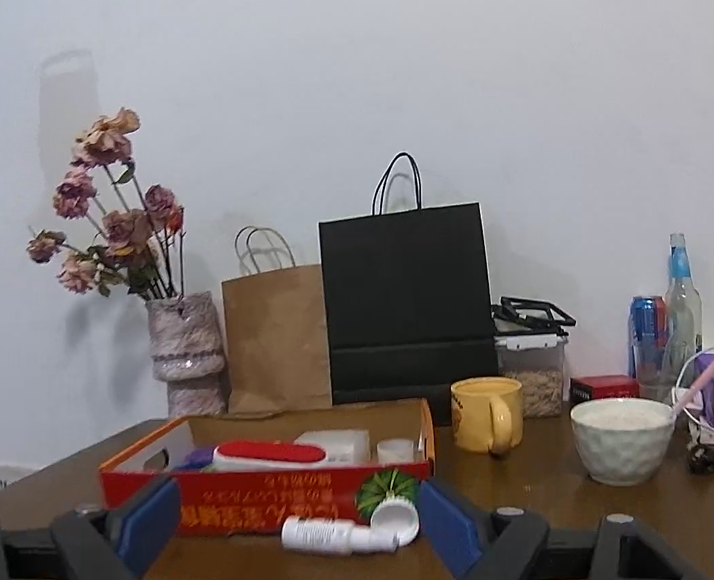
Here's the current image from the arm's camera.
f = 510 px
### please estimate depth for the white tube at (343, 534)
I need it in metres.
I'd estimate 0.372 metres.

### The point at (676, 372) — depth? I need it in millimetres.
Maybe 634 millimetres.

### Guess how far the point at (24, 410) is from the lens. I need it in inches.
Depth: 42.9 inches.

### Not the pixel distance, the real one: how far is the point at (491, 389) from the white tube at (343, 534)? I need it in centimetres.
Approximately 35.3 centimetres.

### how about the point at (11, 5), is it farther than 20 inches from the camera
yes

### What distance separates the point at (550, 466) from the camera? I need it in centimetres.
Approximately 52.4 centimetres.

